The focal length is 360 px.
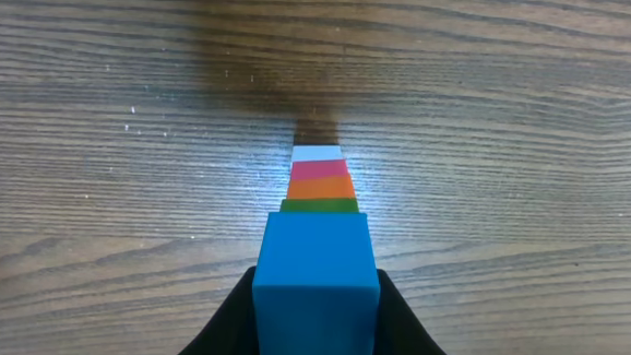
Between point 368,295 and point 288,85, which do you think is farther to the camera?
point 288,85

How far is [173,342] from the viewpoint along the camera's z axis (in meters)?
0.25

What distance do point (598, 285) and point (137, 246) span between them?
0.989ft

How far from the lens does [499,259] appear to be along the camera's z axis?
0.23m

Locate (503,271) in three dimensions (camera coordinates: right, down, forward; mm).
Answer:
(123, 61, 232)

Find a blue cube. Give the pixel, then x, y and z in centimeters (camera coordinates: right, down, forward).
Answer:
(316, 256), at (0.0, 1.9, 8.7)

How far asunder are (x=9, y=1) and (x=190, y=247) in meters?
0.15

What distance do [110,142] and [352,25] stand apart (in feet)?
0.47

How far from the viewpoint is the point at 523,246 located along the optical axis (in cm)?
22.5

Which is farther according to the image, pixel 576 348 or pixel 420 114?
pixel 576 348

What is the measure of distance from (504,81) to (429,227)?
9.2cm

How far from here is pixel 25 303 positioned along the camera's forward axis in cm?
23.3

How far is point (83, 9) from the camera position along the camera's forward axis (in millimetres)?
171

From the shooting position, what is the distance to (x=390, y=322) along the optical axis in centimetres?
7.5

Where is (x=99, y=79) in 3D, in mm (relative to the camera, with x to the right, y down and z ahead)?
(-110, -50, 182)

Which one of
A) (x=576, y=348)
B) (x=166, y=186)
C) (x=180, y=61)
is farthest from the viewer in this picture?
(x=576, y=348)

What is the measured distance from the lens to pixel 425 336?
0.07 m

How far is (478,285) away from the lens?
0.773ft
